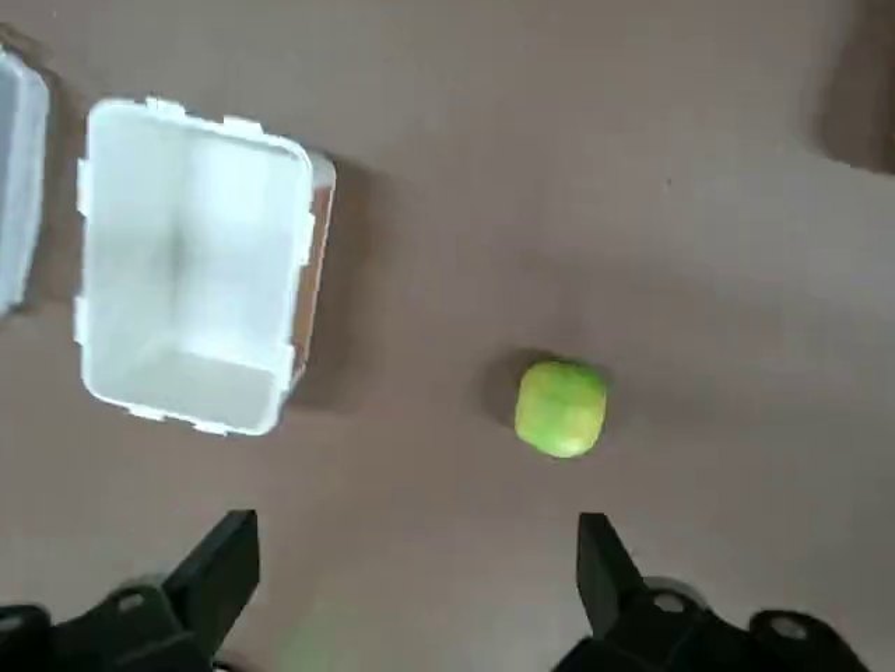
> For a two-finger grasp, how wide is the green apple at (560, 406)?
Approximately 7.5 cm
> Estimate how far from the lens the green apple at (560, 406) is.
Approximately 44.0 cm
